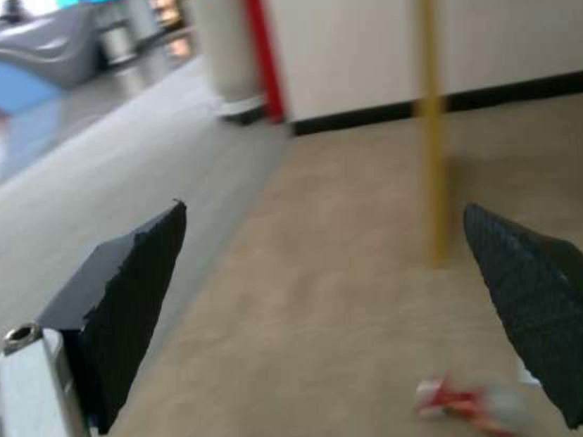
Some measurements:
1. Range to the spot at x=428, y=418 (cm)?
about 48.6 cm
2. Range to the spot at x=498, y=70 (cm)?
about 104.4 cm
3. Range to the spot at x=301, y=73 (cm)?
about 125.6 cm
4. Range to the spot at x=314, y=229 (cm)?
about 90.1 cm
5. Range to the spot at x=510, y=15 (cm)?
about 97.9 cm
